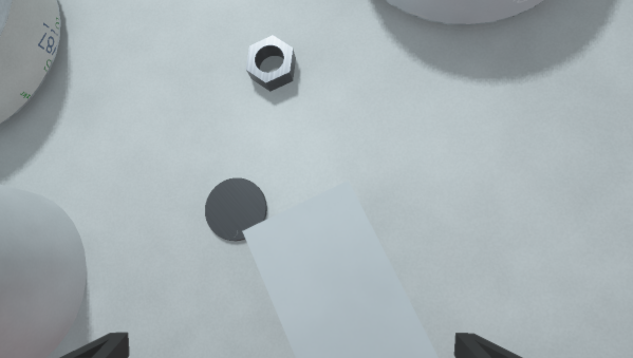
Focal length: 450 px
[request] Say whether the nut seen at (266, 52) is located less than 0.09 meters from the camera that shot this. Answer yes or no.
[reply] no
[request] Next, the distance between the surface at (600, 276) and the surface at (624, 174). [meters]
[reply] 0.033 meters
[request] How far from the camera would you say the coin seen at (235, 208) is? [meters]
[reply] 0.156 meters
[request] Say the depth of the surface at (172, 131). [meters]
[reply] 0.166 meters
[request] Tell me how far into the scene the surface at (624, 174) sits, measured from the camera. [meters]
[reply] 0.149 meters
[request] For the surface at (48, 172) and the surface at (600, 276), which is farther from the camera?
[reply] the surface at (48, 172)
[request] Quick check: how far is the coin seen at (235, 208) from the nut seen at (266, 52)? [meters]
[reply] 0.059 meters
